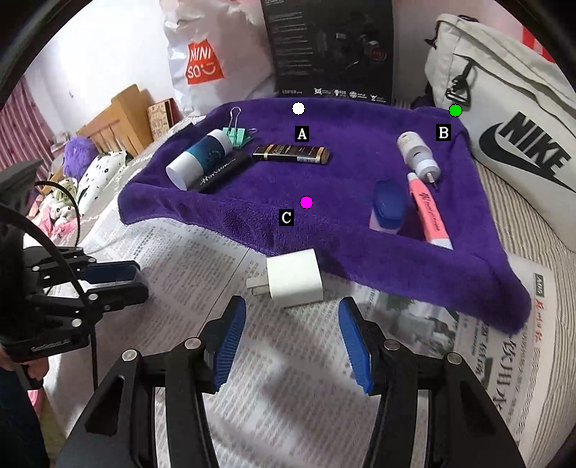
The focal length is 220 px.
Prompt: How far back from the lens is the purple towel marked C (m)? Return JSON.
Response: {"estimate_m": 0.179}

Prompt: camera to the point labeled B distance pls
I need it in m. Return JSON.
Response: {"estimate_m": 0.175}

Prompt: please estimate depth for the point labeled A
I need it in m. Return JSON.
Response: {"estimate_m": 0.256}

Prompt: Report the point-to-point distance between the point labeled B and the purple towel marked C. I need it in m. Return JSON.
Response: {"estimate_m": 0.224}

